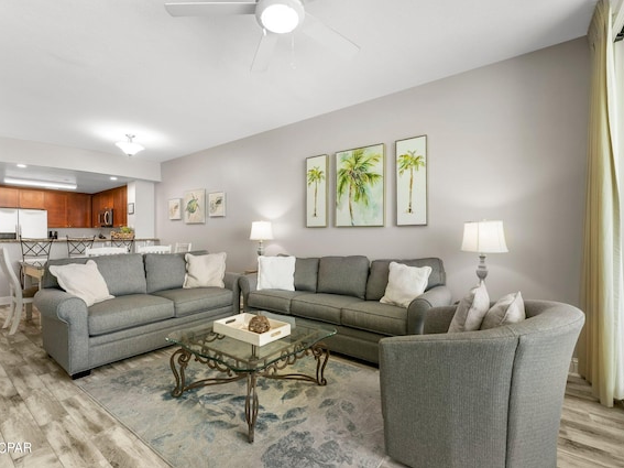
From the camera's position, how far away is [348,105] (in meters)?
3.91

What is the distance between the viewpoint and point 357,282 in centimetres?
337

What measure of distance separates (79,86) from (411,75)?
11.3 feet

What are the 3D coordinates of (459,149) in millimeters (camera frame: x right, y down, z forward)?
(1465, -845, 3168)

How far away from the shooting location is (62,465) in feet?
5.04

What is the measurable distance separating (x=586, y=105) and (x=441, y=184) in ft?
4.02

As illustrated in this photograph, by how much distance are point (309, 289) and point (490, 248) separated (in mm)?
1910

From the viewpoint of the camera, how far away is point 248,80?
3242 millimetres

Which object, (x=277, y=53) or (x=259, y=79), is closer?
(x=277, y=53)

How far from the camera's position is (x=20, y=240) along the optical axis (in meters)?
4.93

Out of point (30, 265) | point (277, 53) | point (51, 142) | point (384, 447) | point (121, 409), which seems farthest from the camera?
point (51, 142)

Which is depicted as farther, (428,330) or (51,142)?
(51,142)

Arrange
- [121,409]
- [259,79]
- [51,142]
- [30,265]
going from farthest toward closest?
[51,142] → [30,265] → [259,79] → [121,409]

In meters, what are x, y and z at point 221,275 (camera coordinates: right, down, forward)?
(-1.14, 0.53, 3.95)

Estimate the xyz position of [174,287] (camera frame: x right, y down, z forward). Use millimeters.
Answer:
(-1677, 655, 3796)

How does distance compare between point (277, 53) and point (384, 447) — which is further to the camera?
point (277, 53)

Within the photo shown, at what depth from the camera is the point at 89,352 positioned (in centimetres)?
252

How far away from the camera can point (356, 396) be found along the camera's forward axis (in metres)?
2.23

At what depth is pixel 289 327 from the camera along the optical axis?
2.31 metres

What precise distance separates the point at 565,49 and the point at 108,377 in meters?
4.63

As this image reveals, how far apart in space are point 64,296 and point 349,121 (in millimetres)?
3437

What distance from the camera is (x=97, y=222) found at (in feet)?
27.9

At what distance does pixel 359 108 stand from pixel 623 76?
2.31 meters
